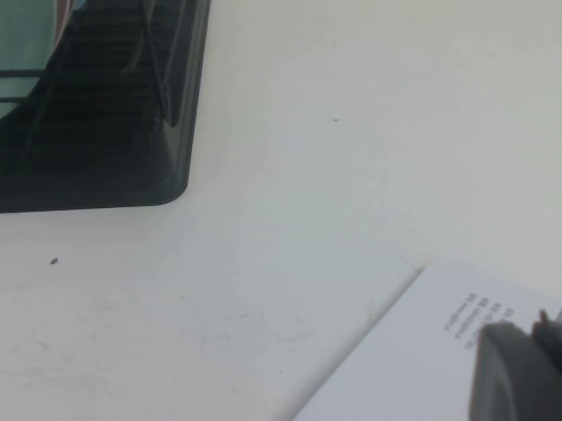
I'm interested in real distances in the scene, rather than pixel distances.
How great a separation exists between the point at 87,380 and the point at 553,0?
1.437ft

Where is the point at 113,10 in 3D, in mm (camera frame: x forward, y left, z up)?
(499, 120, 143)

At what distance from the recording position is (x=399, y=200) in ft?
1.175

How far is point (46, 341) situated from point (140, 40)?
0.789ft

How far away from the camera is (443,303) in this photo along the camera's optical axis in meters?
0.293

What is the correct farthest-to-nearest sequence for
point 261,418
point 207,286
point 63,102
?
point 63,102, point 207,286, point 261,418

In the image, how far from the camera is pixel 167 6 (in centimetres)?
48.6

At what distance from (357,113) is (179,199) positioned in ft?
0.425

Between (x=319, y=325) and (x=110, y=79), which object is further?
(x=110, y=79)

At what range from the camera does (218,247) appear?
0.333m

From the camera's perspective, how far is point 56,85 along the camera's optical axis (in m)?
0.414

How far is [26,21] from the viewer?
369mm

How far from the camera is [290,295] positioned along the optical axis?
307mm

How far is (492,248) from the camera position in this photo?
0.328 m

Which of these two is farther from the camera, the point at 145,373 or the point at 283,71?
the point at 283,71

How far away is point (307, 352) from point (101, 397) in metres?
0.084

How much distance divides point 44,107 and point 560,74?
0.318 meters

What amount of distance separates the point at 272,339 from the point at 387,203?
109mm

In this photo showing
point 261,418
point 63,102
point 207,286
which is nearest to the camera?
point 261,418

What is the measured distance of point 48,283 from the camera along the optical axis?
1.044 feet

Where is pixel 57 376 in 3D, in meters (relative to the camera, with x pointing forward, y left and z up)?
(0.275, 0.091, -0.067)

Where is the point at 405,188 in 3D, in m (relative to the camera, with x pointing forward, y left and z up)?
(0.367, -0.066, 0.012)

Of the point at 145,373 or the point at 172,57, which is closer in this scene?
the point at 145,373
